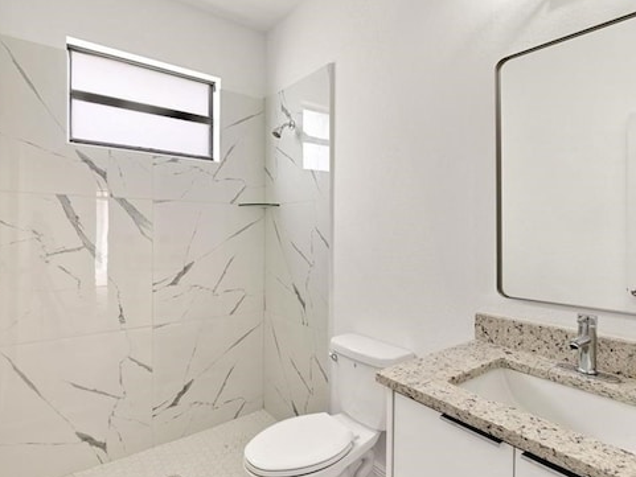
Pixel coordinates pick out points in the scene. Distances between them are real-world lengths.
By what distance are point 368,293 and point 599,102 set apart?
3.90ft

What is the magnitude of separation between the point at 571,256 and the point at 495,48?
78 cm

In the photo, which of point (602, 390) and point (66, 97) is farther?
point (66, 97)

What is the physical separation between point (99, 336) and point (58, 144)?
1.02m

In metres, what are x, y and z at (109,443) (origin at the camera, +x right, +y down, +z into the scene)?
(-1.13, 1.12, 2.17)

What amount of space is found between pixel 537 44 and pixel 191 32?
1989 millimetres

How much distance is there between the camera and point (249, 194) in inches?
103

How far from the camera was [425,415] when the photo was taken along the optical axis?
991 millimetres

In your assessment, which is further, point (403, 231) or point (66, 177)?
point (66, 177)

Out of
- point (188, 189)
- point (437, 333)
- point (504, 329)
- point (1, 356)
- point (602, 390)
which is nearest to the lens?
point (602, 390)

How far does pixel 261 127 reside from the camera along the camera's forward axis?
266 cm

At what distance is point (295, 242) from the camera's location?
2.37 meters

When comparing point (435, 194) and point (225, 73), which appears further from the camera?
point (225, 73)

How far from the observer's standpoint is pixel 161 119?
2.43 m

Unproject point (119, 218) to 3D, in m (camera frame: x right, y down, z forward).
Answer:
(-1.08, -0.11, 2.17)

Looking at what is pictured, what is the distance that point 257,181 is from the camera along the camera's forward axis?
104 inches

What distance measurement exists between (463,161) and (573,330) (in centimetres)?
69

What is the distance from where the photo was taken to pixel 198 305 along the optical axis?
2437 mm

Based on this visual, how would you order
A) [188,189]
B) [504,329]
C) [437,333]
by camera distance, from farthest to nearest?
[188,189]
[437,333]
[504,329]

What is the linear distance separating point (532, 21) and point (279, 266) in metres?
1.84

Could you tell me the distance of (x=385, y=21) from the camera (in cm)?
177

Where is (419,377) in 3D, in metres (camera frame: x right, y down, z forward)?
(0.29, 0.39, 1.07)

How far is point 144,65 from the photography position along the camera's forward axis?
2348mm
